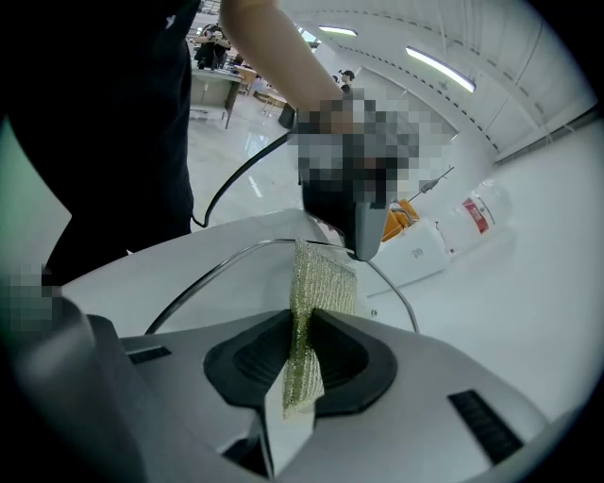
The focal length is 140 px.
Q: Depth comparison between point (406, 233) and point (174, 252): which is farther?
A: Point (406, 233)
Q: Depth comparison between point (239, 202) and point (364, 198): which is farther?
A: Point (239, 202)
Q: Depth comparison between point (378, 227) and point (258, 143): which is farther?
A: Point (258, 143)
